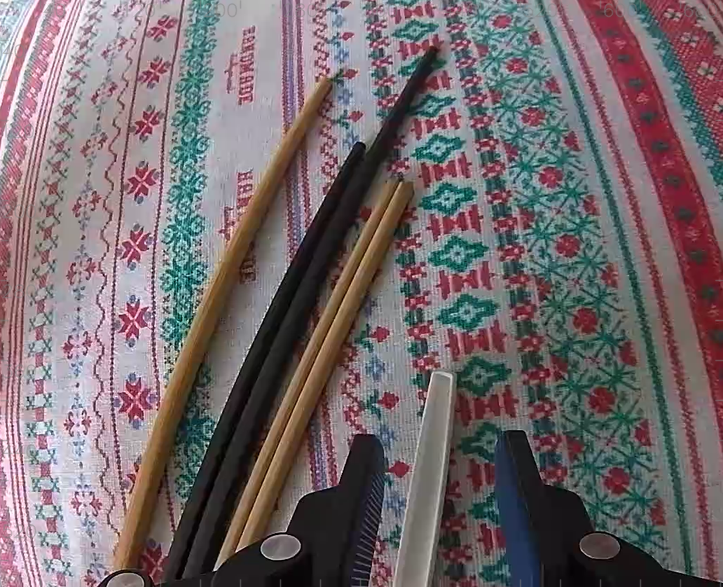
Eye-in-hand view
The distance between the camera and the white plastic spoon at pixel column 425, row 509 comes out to 13.1 cm.
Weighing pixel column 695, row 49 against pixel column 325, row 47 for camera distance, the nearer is pixel column 695, row 49.
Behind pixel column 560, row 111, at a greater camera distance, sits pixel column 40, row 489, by 2.5 cm.
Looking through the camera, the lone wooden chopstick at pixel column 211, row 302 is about 16.4 cm away.
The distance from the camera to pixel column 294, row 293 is 15.8 cm.
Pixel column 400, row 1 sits 17.9 cm from the camera.
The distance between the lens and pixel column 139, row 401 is 16.8 cm.
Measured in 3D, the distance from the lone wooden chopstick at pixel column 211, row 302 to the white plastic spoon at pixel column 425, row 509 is 9.3 cm.
